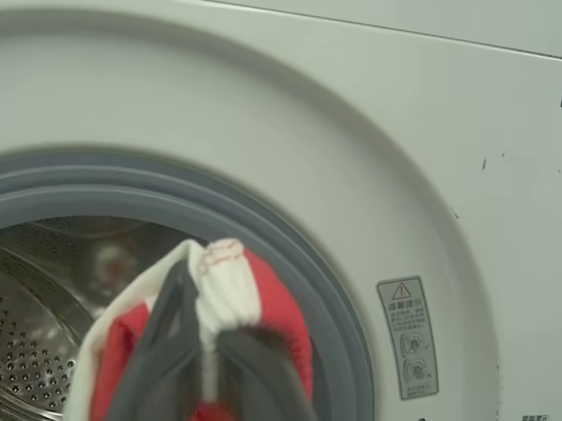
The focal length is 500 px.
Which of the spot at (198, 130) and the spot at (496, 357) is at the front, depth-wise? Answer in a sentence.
Of the spot at (198, 130) and the spot at (496, 357), the shallower in depth is the spot at (198, 130).

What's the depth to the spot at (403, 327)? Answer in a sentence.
The distance between the lens and the spot at (403, 327) is 298 mm.

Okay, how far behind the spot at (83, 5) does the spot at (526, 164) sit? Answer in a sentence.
Relative to the spot at (83, 5), the spot at (526, 164) is further back by 65 mm.

